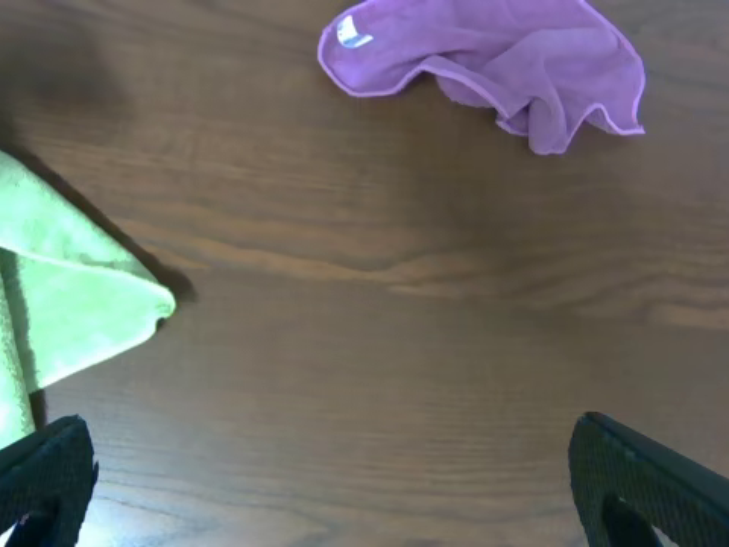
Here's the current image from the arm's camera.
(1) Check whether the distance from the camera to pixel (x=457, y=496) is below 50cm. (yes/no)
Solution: Yes
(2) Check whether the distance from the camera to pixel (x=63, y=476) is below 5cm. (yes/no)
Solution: No
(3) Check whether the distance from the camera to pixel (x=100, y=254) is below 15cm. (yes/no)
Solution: No
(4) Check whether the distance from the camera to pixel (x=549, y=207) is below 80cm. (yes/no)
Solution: Yes
